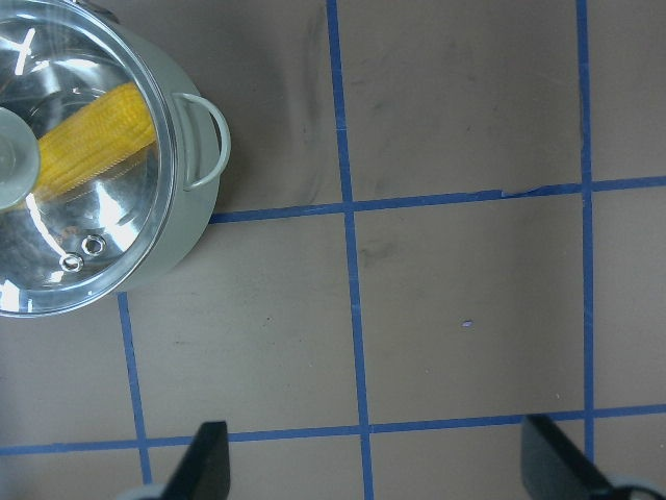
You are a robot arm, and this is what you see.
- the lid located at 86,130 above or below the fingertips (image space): Above
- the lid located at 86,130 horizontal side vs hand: Left
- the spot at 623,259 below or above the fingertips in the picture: Above
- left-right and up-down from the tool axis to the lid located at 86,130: Left 0.22 m / up 0.13 m
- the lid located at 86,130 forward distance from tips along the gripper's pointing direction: 0.24 m
